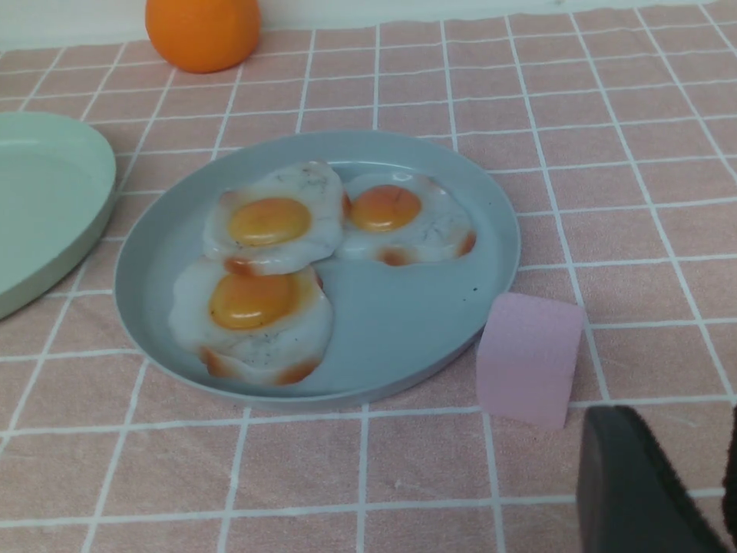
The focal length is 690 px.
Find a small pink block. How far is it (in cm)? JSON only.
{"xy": [529, 358], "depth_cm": 24.8}
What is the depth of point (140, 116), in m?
0.454
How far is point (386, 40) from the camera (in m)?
0.511
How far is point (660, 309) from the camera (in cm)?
30.6
